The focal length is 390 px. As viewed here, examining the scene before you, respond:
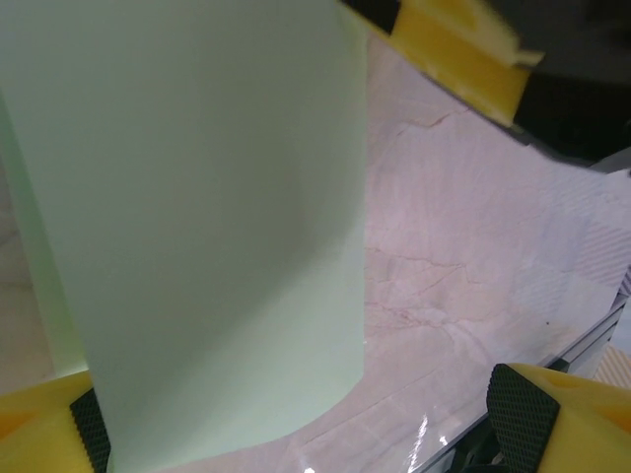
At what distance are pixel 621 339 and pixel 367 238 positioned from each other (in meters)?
0.63

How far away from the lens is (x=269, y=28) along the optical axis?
9.8 cm

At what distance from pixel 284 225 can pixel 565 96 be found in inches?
3.11

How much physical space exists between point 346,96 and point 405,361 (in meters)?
0.14

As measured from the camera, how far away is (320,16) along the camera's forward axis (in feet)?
0.35

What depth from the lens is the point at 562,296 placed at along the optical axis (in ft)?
1.14

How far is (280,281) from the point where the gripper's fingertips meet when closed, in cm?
4.0

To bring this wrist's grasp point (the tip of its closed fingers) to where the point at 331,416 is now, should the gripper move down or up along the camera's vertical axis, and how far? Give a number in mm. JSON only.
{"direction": "down", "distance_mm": 49}

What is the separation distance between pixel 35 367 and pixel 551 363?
1.520 feet

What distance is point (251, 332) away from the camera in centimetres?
12.4

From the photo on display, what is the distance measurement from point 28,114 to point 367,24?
8.5 cm

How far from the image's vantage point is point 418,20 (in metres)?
0.10

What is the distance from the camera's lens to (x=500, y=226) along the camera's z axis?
0.22 metres

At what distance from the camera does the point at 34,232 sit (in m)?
0.08

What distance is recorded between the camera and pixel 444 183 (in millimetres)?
171

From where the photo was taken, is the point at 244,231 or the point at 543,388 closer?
the point at 543,388

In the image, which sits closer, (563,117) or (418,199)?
(563,117)

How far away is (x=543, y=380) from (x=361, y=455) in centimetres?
16.5

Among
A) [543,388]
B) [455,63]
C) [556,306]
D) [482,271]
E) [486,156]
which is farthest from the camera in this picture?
[556,306]

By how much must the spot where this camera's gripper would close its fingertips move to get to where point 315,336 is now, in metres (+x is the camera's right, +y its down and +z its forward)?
(0.002, 0.003, 0.057)

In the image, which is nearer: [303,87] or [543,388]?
[543,388]

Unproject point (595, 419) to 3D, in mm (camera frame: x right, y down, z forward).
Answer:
(47, 30, 64)

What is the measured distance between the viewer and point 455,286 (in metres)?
0.21

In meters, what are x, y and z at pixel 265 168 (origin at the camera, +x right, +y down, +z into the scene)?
(-0.012, -0.019, 0.110)

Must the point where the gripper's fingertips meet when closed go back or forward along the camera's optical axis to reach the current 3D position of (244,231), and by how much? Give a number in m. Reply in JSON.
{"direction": "forward", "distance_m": 0.018}

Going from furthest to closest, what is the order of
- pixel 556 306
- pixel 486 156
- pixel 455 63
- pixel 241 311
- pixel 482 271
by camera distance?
1. pixel 556 306
2. pixel 482 271
3. pixel 486 156
4. pixel 241 311
5. pixel 455 63

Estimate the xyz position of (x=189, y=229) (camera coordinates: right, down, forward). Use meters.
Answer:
(-0.031, -0.002, 0.100)
